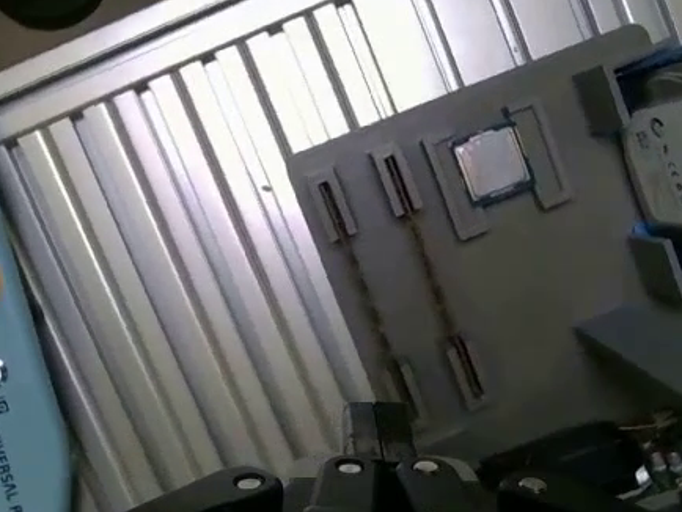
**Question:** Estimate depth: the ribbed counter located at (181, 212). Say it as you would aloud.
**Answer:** thirty-four centimetres

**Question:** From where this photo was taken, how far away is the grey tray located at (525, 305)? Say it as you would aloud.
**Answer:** thirty-five centimetres

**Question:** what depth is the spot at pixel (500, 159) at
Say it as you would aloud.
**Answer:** thirty-two centimetres

